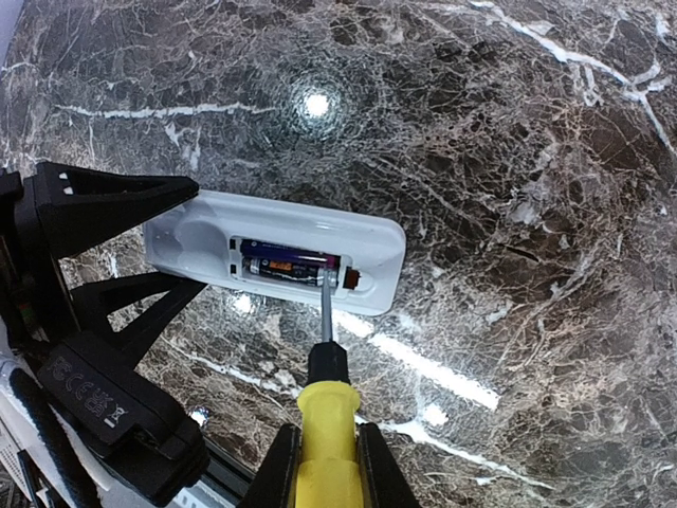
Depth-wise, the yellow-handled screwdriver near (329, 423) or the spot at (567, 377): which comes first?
The yellow-handled screwdriver near (329, 423).
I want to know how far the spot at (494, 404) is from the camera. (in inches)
7 in.
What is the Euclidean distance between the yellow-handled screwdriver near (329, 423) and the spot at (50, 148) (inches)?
15 in.
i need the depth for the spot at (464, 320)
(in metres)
0.17 m.
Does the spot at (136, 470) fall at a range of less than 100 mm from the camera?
Yep.
